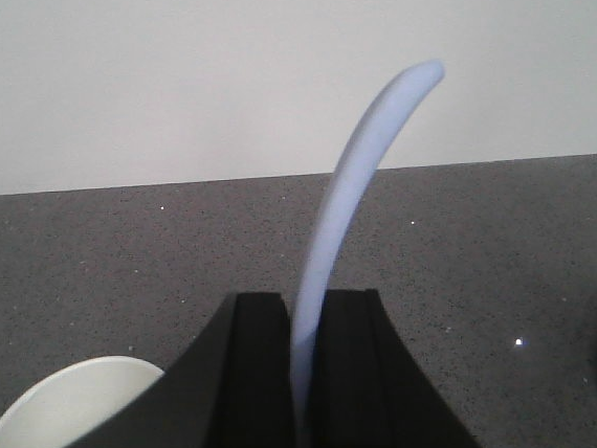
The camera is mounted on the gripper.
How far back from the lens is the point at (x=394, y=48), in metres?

0.593

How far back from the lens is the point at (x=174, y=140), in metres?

0.625

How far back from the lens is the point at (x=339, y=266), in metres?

0.533

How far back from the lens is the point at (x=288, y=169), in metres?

0.671

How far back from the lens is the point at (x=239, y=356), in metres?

0.093

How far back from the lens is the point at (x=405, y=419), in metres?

0.079

